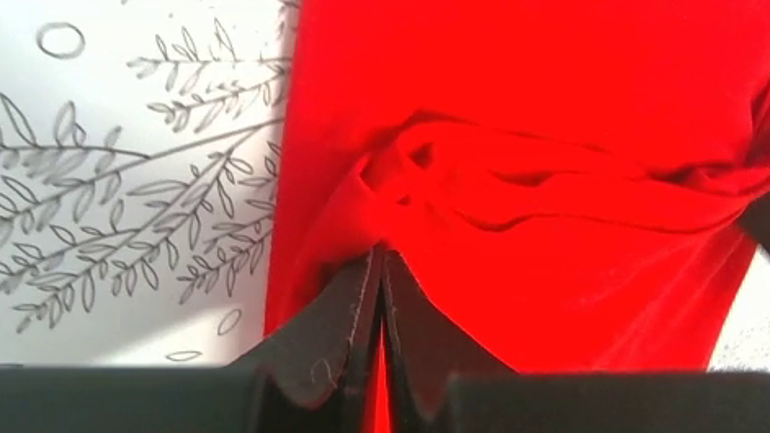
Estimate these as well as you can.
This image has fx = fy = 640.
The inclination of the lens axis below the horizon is 42 deg.
